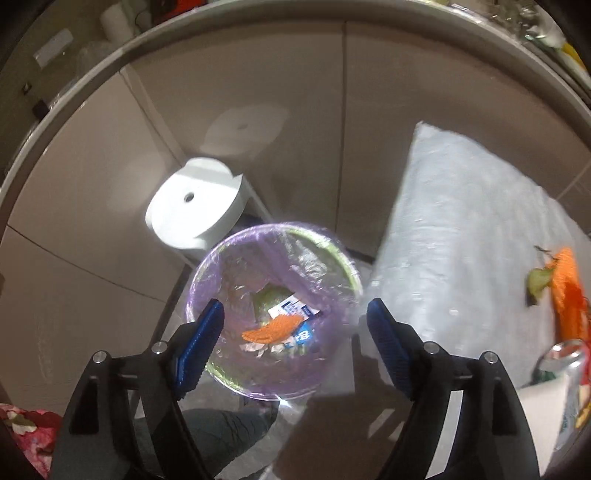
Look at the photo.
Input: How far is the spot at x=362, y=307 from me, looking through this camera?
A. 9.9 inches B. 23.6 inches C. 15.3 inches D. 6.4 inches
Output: D
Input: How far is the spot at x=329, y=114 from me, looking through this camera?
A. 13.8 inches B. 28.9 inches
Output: A
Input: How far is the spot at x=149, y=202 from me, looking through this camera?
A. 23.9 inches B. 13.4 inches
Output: A
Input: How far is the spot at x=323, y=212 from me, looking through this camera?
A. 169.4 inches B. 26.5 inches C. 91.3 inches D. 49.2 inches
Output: B
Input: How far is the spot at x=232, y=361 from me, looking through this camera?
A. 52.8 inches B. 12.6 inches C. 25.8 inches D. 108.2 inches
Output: B
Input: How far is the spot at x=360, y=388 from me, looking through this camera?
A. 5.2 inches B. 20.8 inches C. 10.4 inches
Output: A
